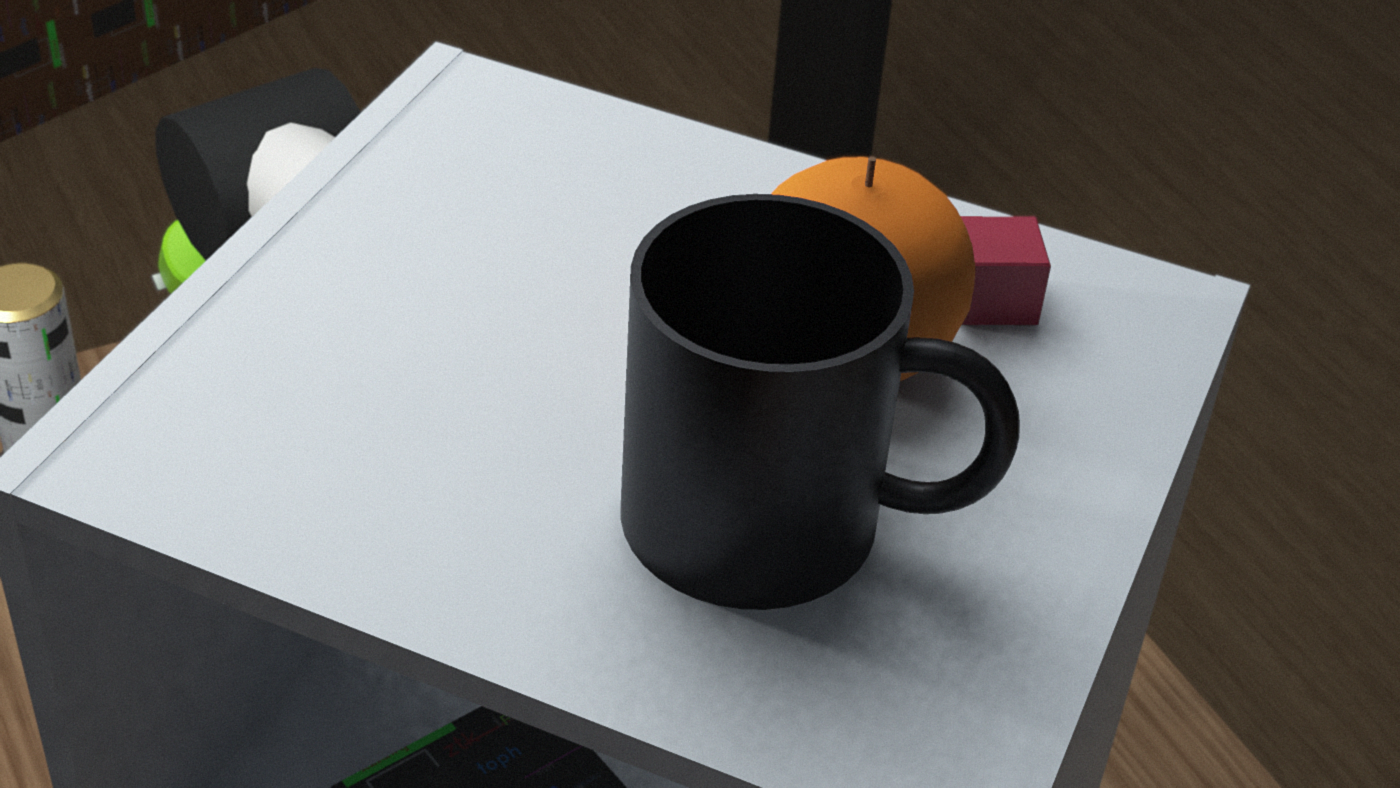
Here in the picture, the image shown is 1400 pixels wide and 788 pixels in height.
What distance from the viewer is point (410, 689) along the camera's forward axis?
2.853ft

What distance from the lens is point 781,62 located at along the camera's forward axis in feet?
9.604

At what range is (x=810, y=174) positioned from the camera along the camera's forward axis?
0.665m

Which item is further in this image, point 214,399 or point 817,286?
point 214,399

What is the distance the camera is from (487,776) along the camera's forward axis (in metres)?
0.804

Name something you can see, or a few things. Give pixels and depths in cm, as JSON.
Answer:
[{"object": "mug", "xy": [778, 439], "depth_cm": 56.6}, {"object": "block", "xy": [1007, 270], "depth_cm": 70.2}]

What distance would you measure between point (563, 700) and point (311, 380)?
0.159m

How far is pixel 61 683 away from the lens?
0.694m

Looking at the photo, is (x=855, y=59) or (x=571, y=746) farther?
(x=855, y=59)

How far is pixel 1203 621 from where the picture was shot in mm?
2704

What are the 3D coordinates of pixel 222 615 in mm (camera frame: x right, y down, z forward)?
(-183, 85, 789)

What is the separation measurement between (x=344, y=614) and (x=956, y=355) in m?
0.193

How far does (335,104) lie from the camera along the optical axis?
124.3 cm

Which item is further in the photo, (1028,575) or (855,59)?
(855,59)

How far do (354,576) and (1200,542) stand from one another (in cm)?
234.1

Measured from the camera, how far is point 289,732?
33.43 inches

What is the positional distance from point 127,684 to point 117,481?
0.128m

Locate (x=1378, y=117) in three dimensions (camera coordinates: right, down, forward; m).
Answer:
(1.198, -0.488, 3.630)
